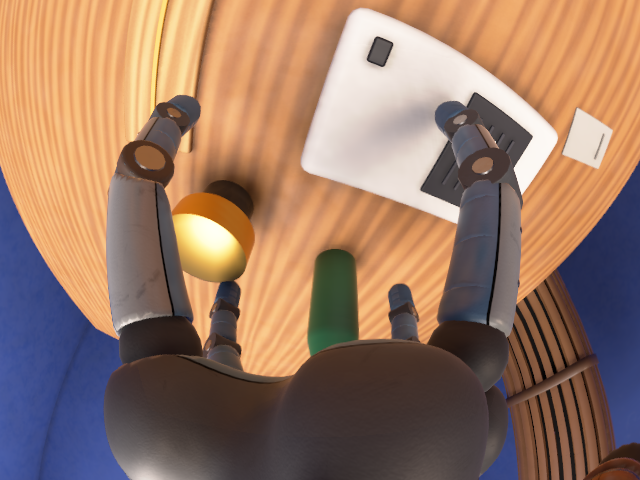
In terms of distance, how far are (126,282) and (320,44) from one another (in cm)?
18.0

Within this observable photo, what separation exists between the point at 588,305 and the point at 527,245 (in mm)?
1566

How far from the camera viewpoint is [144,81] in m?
0.14

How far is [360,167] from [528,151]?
14.6 cm

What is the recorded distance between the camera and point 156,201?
64mm

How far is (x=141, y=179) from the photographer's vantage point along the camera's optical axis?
6.3 centimetres

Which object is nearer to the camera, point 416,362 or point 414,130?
point 416,362

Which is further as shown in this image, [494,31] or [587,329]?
[587,329]

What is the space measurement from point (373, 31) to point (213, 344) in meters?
0.22

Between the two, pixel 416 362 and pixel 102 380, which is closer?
pixel 416 362

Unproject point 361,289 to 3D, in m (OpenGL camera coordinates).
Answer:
(0.054, -0.065, -0.322)

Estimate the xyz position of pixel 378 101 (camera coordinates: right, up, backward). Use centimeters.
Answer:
(3.8, 8.9, -14.2)

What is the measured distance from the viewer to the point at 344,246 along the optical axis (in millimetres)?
271

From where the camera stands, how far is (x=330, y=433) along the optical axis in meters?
0.02

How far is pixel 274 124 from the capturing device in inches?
7.25

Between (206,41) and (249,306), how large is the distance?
348 millimetres

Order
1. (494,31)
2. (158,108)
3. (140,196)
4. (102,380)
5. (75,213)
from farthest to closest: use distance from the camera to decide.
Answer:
(102,380)
(75,213)
(494,31)
(158,108)
(140,196)

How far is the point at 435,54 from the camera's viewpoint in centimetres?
11.5

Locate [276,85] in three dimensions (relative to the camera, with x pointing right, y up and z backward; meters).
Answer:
(-0.033, 0.116, -0.162)

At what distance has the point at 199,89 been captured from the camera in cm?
16.2

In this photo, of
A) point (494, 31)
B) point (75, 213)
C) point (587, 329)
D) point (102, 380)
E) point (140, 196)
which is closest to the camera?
point (140, 196)

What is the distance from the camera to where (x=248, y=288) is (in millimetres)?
338

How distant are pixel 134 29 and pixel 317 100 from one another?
0.564 feet
